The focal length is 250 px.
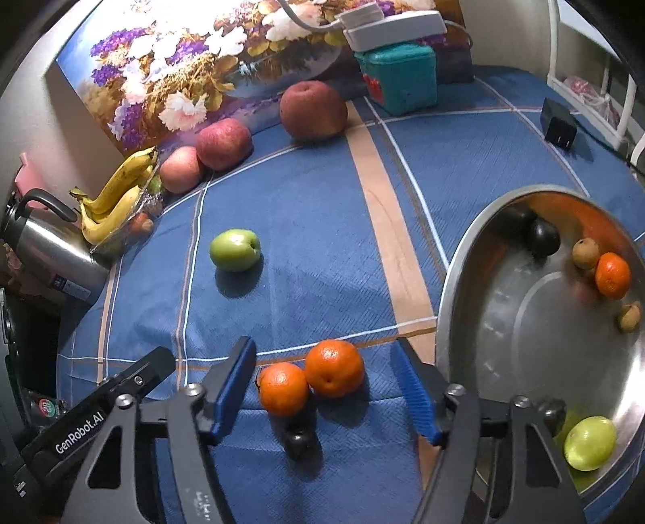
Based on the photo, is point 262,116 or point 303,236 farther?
point 262,116

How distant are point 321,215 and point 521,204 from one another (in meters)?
0.162

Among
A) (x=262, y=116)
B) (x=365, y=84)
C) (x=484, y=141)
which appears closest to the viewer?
(x=484, y=141)

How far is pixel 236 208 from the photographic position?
25.0cm

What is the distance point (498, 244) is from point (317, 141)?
213 millimetres

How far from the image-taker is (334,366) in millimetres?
129

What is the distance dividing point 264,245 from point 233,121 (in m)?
0.185

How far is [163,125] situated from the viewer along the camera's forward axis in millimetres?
268

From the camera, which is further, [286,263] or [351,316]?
[286,263]

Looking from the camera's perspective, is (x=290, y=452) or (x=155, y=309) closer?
(x=290, y=452)

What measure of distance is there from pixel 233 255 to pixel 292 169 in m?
0.118

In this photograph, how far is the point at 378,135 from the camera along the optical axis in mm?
226

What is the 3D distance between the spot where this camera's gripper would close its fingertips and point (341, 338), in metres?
0.035

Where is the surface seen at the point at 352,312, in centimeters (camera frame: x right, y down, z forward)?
(2.1, 2.4, 16.6)

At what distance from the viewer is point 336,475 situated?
125mm

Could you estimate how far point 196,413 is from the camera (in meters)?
0.064

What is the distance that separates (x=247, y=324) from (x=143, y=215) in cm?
25.7

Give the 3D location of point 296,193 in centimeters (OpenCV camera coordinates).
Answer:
(-2.3, -8.0, 22.6)

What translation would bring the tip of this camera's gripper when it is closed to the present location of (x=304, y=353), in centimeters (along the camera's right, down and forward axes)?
(-1.3, 1.7, 3.8)

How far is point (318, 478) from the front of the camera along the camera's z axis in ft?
0.418

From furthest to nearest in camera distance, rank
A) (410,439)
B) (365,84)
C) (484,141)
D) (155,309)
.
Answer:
(365,84), (155,309), (484,141), (410,439)

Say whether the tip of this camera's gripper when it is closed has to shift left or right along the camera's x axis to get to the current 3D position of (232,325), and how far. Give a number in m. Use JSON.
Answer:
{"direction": "left", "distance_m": 0.076}

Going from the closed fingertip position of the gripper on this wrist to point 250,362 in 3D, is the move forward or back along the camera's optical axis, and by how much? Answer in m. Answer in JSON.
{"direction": "back", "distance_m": 0.026}

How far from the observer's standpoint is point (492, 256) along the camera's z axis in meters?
0.138

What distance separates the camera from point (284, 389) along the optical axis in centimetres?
13.3

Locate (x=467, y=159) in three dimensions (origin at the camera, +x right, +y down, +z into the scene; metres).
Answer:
(0.136, -0.109, 0.182)

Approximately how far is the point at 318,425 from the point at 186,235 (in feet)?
0.826
